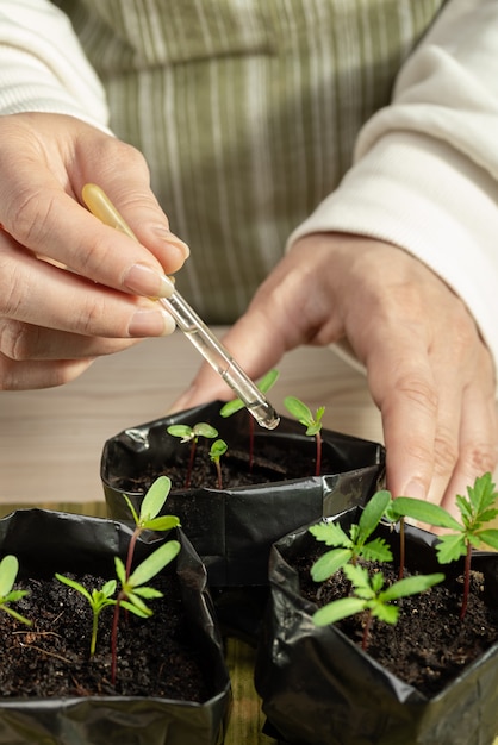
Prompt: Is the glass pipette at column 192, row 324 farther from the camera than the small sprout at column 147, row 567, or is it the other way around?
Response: the glass pipette

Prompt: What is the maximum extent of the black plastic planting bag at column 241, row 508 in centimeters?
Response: 8 cm

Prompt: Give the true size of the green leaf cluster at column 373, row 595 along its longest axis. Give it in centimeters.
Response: 3 cm

